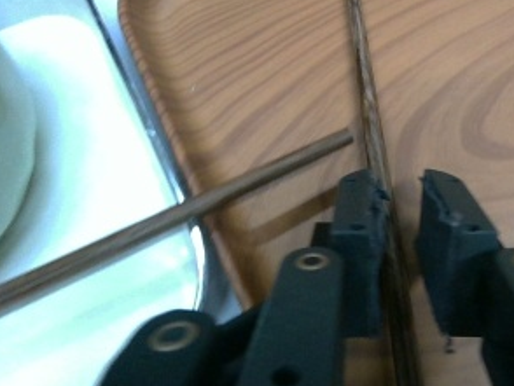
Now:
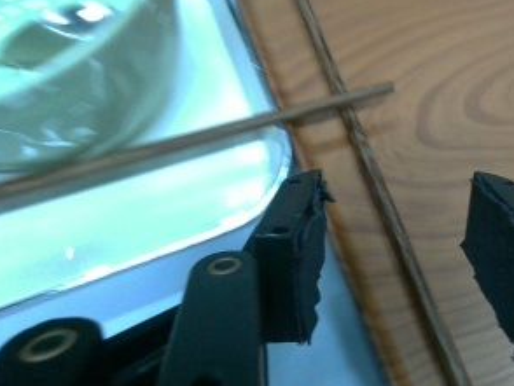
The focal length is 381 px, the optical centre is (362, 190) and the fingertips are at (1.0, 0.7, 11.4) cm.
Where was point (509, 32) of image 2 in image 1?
out of view
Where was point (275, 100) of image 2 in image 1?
[183, 180]
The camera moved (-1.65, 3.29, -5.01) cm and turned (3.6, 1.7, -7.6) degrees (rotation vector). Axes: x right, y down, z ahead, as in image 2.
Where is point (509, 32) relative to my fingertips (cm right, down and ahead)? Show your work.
Same point in image 1: out of view, so can't triangulate
Depth ≈ 19.3 cm
Right of the camera = (x - centre x) · depth / focal length = (509 - 362) · 19.3 / 381 = 7.4 cm
Down from the camera = (y - centre y) · depth / focal length = (32 - 190) · 19.3 / 381 = -8.0 cm
From the fingertips = (right, down, depth) - fingertips = (7.4, -8.0, 19.3) - (1.0, 0.7, 11.4) = (6.4, -8.7, 7.9) cm
Between the fingers? no
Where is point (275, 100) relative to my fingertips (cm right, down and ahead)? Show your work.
Same point in image 1: (183, 180)
Lens distortion: small
Corrected for the turn = (183, 180) rotated by (-3.6, -1.7, 7.6) degrees = (171, 179)
Parallax in x = 171 - 275 = -104 px
Pixels from centre = 171 - 362 = -191 px
Depth = (focal length · move right - pixels from centre · move ahead) / parallax = (381 · (-1.65) - (-191) · (-5.01)) / (-104) = (-628.65 - 956.91) / (-104) = -1585.56 / (-104) = 15.2 cm
Right of the camera = (x - centre x) · depth / focal length = (275 - 362) · 15.2 / 381 = -3.5 cm
Down from the camera = (y - centre y) · depth / focal length = (100 - 190) · 15.2 / 381 = -3.6 cm
From the fingertips = (right, down, depth) - fingertips = (-3.5, -3.6, 15.2) - (1.0, 0.7, 11.4) = (-4.5, -4.3, 3.8) cm
Between the fingers? no
